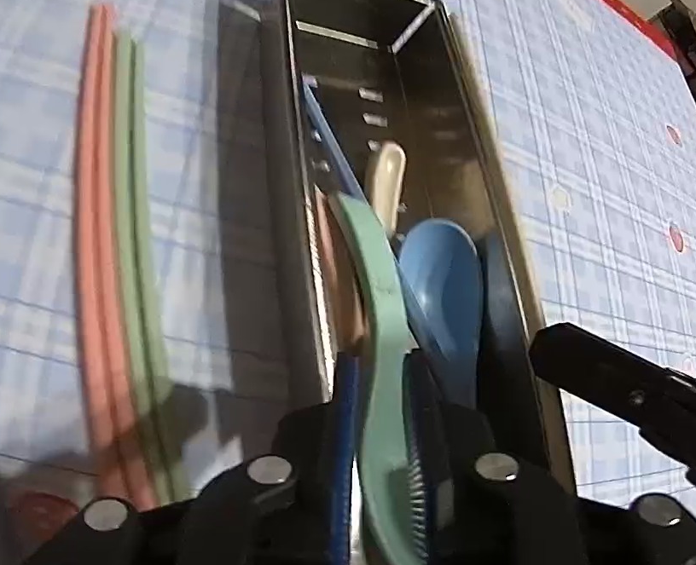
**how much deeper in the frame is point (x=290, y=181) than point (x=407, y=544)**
0.046 metres

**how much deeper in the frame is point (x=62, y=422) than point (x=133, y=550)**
0.076 metres

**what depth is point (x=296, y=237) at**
0.170 metres

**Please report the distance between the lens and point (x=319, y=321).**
0.159 metres

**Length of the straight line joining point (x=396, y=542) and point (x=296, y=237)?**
0.099 metres

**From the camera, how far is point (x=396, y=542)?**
0.134 metres

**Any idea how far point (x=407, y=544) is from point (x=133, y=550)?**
0.086 metres

